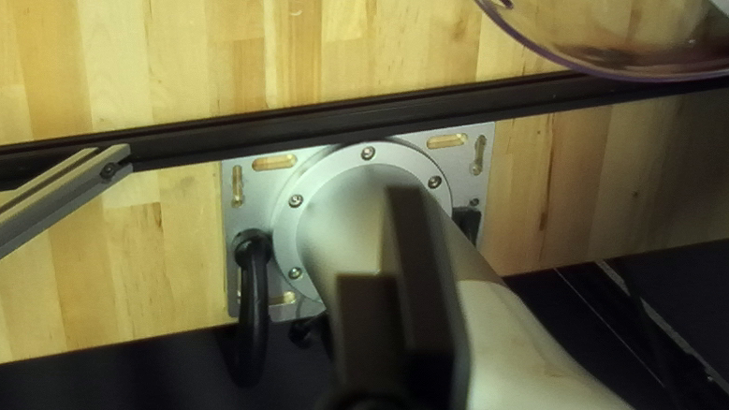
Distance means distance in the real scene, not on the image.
dist the spot at (350, 30) to the spot at (231, 48) - 7.4 centimeters.
the spot at (71, 220) range from camera - 60.7 centimeters.
point-to-point distance the spot at (12, 139)–the spot at (21, 105) - 2.2 centimeters.
